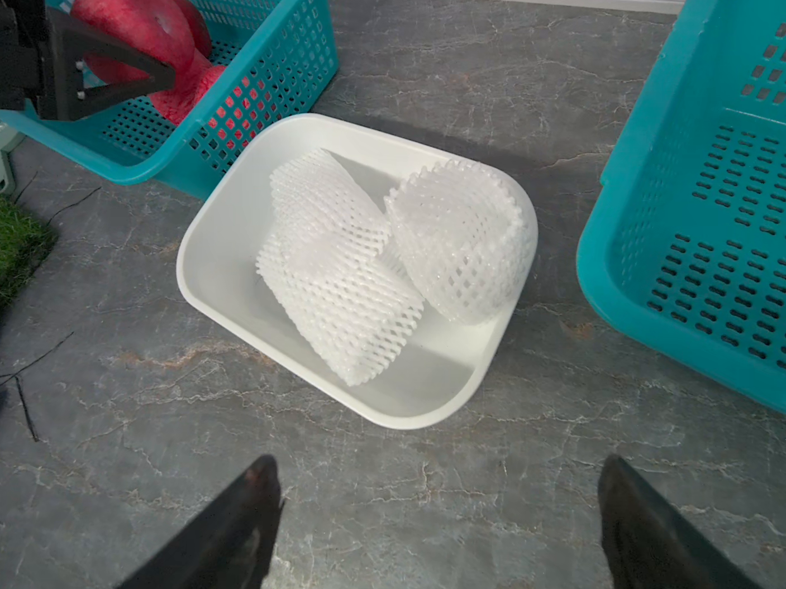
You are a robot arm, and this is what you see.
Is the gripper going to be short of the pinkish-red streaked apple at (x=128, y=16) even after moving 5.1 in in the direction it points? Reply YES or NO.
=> YES
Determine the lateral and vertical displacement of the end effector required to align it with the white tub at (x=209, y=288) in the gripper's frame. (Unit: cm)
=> The alignment correction needed for the white tub at (x=209, y=288) in the gripper's own frame is 16.9 cm left and 5.0 cm down.
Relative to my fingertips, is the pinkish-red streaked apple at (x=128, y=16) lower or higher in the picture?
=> In the picture, the pinkish-red streaked apple at (x=128, y=16) appears higher than the fingertips.
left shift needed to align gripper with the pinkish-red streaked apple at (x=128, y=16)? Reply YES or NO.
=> YES
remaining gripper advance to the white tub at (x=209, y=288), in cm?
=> Moving straight along its axis, the tool tip reaches the level of the white tub at (x=209, y=288) after 17.7 cm.
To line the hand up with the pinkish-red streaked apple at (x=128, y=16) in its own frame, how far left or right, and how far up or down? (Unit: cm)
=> In the gripper frame, pointing the fingers straight at the pinkish-red streaked apple at (x=128, y=16) calls for a shift of 24.0 cm left and 11.9 cm up.
